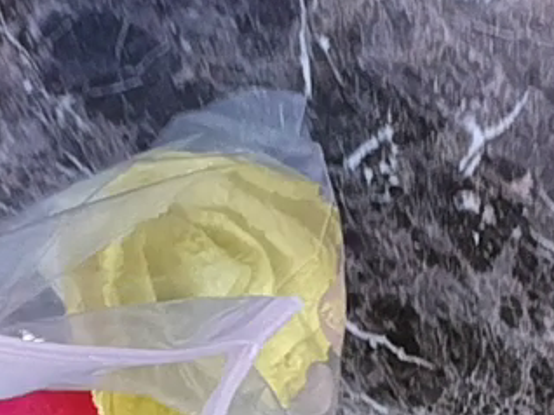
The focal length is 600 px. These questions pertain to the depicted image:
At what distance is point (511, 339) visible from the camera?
320 millimetres

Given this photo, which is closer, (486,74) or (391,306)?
(391,306)

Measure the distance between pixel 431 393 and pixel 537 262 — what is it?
0.10 metres

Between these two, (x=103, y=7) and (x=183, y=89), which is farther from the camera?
(x=103, y=7)

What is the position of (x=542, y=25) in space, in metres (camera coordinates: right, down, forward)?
(0.184, -0.119, 0.369)

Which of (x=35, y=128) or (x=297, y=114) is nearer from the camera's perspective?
(x=297, y=114)

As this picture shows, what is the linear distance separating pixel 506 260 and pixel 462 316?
4.1cm

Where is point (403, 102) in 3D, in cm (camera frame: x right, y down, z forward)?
(8.1, -6.6, 37.2)

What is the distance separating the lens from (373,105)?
14.74 inches

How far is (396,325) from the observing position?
0.34 metres

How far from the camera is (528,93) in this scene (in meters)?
0.36

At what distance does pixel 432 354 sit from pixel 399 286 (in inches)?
1.73

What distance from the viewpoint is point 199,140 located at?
388mm

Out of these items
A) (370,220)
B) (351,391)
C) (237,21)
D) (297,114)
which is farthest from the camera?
(237,21)

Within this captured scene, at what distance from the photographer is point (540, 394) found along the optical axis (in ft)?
1.01

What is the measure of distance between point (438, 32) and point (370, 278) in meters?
0.17

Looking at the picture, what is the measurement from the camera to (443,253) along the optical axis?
34.1cm

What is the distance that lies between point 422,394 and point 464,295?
61 millimetres

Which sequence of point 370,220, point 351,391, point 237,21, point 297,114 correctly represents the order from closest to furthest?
point 351,391 → point 370,220 → point 297,114 → point 237,21

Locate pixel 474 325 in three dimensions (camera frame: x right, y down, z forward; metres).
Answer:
(0.113, 0.068, 0.326)

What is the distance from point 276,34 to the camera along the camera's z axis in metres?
0.40

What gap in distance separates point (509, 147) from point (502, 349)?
4.78 inches

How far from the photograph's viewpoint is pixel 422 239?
0.35 meters
